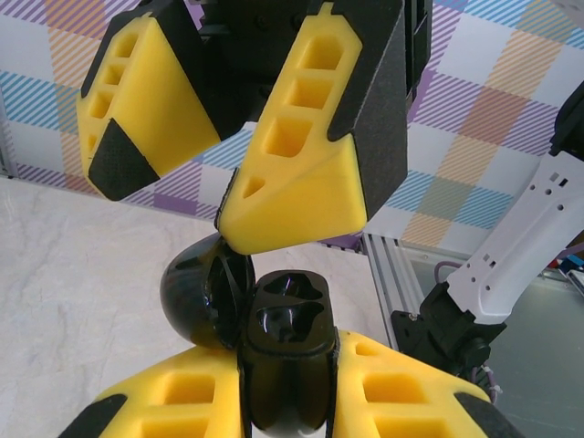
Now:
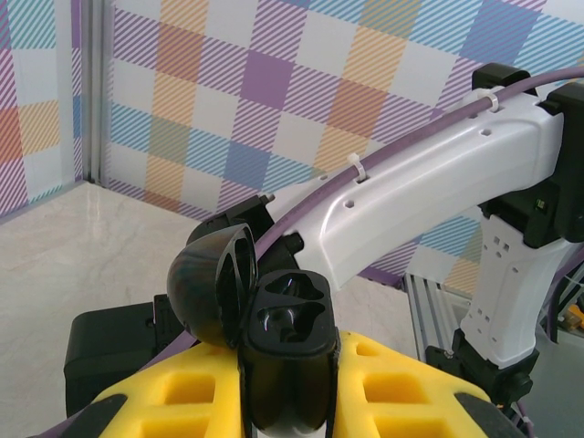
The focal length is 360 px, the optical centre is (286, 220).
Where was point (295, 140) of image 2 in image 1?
hidden
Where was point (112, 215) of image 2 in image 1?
[27, 214]
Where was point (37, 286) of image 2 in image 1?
out of view
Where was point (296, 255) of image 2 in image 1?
hidden
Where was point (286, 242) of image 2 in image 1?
moved
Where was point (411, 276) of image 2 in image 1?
[369, 235]
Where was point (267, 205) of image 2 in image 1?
moved
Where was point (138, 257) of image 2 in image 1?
[68, 263]
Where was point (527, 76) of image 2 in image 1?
moved
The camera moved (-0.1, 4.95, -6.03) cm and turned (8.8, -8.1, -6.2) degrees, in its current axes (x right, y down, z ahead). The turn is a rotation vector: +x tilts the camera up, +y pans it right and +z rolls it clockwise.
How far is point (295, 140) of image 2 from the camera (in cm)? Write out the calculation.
Same point in image 1: hidden, so can't triangulate
Depth by eye: about 71.2 cm
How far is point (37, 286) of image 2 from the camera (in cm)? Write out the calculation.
Same point in image 1: out of view, so can't triangulate
Depth by eye: about 49.1 cm
